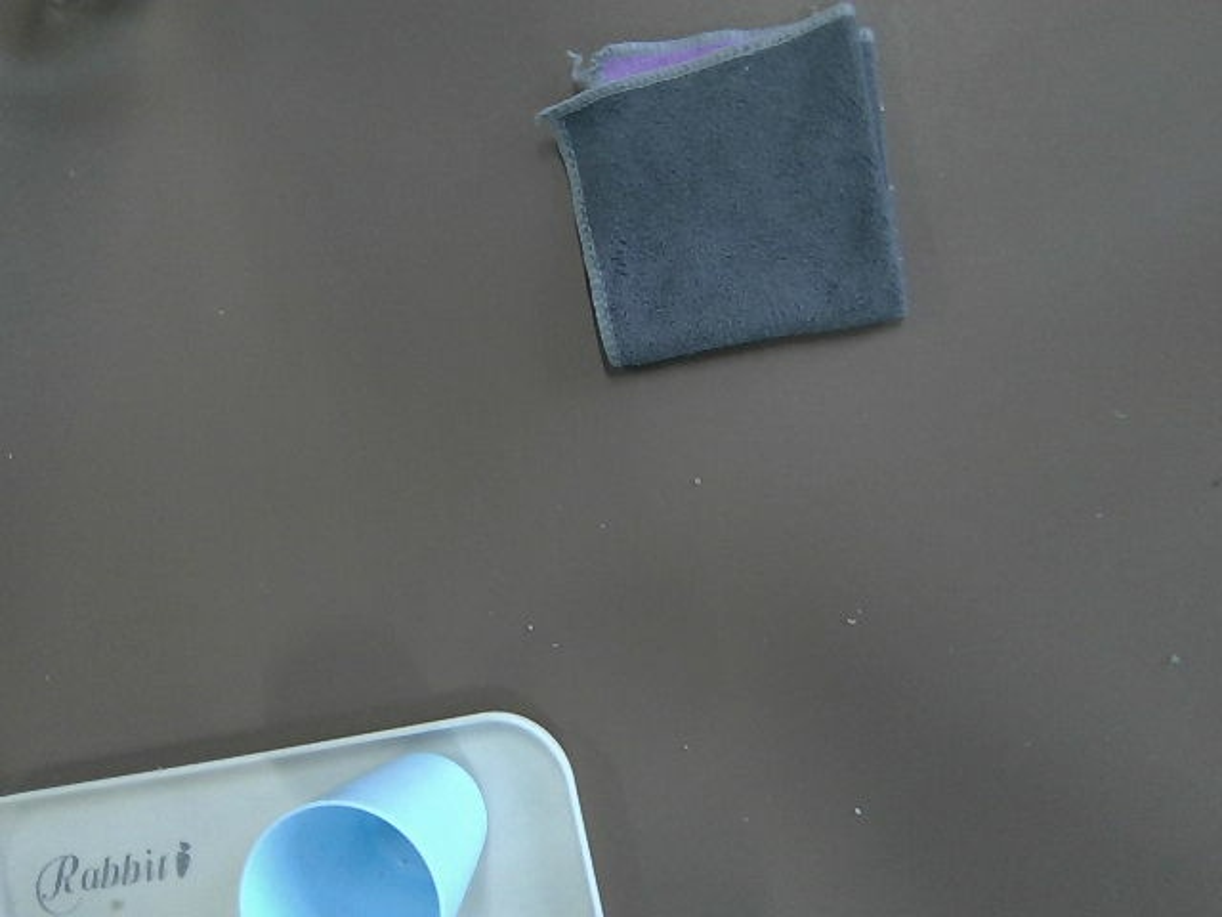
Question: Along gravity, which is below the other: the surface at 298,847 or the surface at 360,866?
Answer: The surface at 360,866.

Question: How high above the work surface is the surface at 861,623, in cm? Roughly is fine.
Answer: 0 cm.

